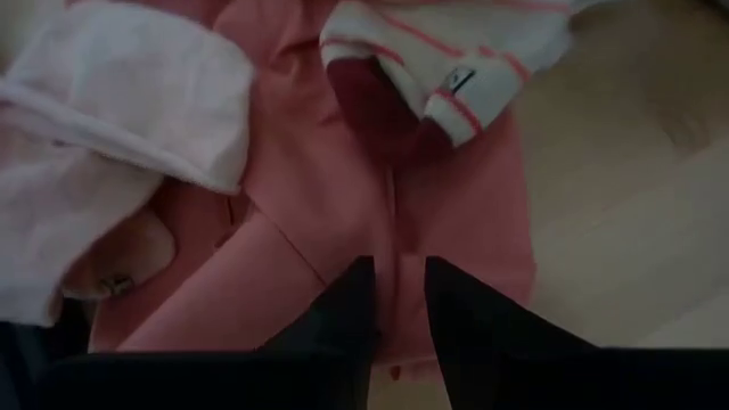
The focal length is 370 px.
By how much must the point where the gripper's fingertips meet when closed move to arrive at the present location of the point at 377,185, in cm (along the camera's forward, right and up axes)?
(1.5, -0.7, 2.7)

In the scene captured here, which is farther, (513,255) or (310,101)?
(310,101)

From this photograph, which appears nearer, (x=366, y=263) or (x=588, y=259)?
(x=366, y=263)

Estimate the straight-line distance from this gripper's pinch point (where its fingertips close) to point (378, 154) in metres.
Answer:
0.041

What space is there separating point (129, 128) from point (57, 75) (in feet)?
0.097

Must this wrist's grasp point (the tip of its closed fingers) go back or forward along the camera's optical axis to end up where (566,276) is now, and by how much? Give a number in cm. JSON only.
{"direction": "forward", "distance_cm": 2.3}

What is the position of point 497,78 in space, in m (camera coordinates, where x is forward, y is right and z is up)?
(0.113, 0.040, 0.040)

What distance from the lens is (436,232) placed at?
12.3 cm

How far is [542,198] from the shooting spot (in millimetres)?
137

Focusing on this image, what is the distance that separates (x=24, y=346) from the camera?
13.1 cm

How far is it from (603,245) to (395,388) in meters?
0.091

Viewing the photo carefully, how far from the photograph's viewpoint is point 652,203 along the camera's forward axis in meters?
0.134

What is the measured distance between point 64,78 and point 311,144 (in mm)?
78

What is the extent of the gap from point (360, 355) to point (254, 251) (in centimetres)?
5.8

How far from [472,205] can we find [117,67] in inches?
4.74

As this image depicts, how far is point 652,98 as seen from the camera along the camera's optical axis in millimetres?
141

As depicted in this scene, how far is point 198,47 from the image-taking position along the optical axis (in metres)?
0.119

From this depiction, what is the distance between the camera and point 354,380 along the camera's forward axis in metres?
0.066

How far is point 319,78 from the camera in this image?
5.46 inches

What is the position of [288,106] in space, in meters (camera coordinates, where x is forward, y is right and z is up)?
(0.135, -0.029, 0.038)

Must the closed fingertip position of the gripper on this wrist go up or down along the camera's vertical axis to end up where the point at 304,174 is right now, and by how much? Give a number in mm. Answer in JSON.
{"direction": "up", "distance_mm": 31}

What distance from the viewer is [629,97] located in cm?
14.1

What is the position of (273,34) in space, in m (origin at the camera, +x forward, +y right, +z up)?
(0.141, -0.036, 0.067)

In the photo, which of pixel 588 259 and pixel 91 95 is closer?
pixel 91 95

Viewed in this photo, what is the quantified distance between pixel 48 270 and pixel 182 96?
0.067m
